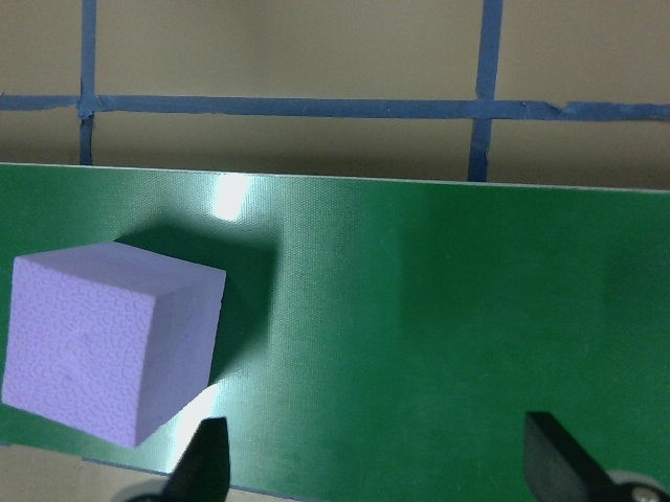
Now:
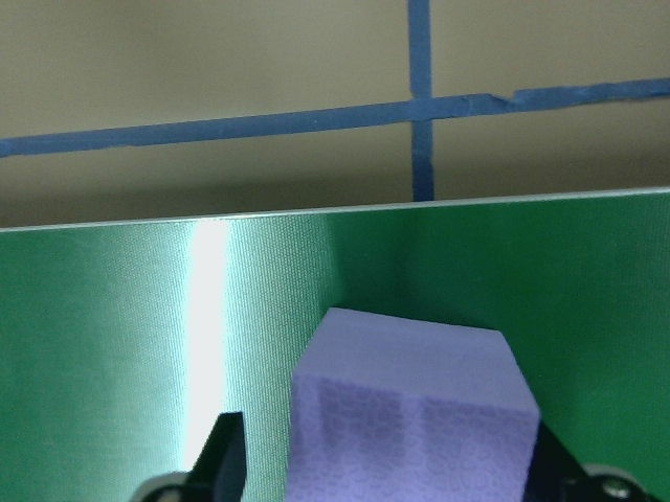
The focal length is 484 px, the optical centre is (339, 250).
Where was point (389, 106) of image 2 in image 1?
[456, 103]
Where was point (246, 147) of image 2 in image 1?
[324, 126]
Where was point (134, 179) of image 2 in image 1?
[222, 143]
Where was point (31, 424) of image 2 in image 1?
hidden
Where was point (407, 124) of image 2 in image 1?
[469, 121]
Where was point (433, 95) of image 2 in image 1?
[495, 98]
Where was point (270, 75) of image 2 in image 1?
[354, 65]
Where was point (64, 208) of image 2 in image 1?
[156, 162]
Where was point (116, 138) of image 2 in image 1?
[211, 105]
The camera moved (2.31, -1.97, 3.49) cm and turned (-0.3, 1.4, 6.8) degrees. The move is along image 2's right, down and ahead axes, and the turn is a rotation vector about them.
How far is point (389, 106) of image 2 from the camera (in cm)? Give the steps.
In image 1: (456, 103)
Lens distortion: small
With the camera's turn undone = (456, 103) rotated by (0.3, -1.4, -6.8) degrees = (425, 89)
Parallax in x = 425 − 389 = 36 px
Pixels from centre = 425 − 339 = 86 px
Depth = (focal length × move right − pixels from centre × move ahead) ÷ parallax = (484 × 2.31 − 86 × 3.49) ÷ 36 = (1118.04 − 300.14) ÷ 36 = 817.9 ÷ 36 = 22.7 cm
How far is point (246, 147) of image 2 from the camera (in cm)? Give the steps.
In image 1: (324, 126)
Lens distortion: small
With the camera's turn undone = (324, 126) rotated by (0.3, -1.4, -6.8) degrees = (297, 126)
Parallax in x = 297 − 246 = 51 px
Pixels from centre = 297 − 339 = -42 px
Depth = (focal length × move right − pixels from centre × move ahead) ÷ parallax = (484 × 2.31 − (-42) × 3.49) ÷ 51 = (1118.04 − (-146.58)) ÷ 51 = 1264.62 ÷ 51 = 24.8 cm
